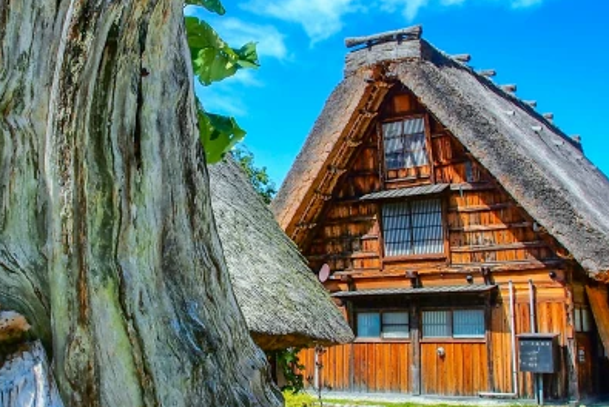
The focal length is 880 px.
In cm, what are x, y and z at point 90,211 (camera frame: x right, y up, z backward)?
(-67, -3, -271)

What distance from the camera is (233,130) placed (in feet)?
14.1

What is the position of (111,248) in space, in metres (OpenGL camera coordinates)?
(-0.61, -0.15, -2.76)

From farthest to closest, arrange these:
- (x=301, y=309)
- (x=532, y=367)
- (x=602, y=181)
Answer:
(x=602, y=181), (x=532, y=367), (x=301, y=309)

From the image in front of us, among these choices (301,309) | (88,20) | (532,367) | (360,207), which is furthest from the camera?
(360,207)

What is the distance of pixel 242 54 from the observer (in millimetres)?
4462

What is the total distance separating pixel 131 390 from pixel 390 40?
58.4 ft

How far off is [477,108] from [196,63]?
14.8m

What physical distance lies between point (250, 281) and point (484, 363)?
31.0 feet

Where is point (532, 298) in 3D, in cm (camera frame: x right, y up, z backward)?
(446, -188, -1815)

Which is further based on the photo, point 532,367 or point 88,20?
point 532,367

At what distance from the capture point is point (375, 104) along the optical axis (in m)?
20.3

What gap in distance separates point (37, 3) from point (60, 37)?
177 millimetres

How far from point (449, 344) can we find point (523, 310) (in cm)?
176

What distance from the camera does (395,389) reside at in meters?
19.5

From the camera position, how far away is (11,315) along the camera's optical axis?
8.08 feet

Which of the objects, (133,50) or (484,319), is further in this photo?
(484,319)

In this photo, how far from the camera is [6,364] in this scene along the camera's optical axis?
247cm

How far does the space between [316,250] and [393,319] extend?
7.99 feet

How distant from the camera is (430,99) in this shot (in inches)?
739

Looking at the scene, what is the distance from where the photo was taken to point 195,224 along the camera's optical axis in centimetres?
317

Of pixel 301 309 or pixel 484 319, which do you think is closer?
pixel 301 309

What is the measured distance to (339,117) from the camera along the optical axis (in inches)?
788
